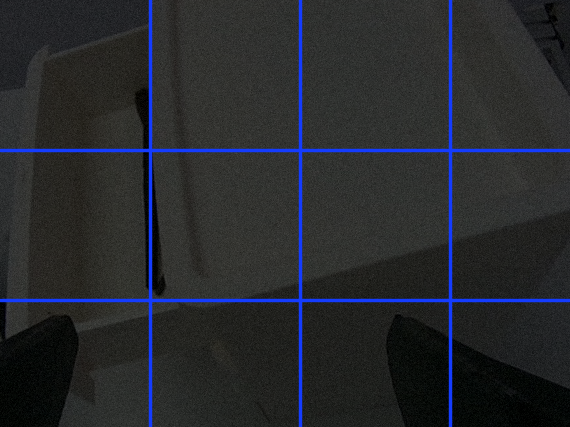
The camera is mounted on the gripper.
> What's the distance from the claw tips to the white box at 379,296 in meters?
~0.121 m.
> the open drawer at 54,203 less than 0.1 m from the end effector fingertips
No.
